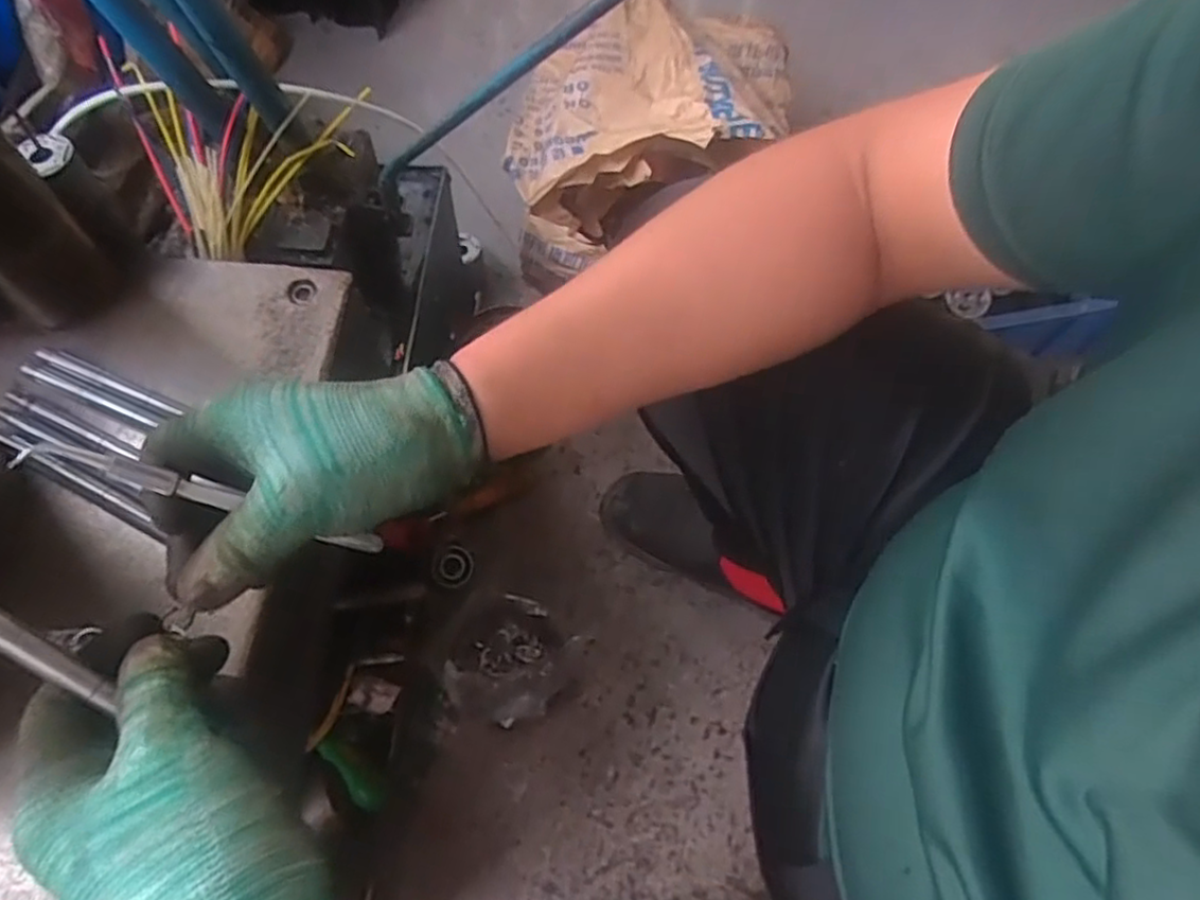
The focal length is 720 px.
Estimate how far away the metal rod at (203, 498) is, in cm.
30.2
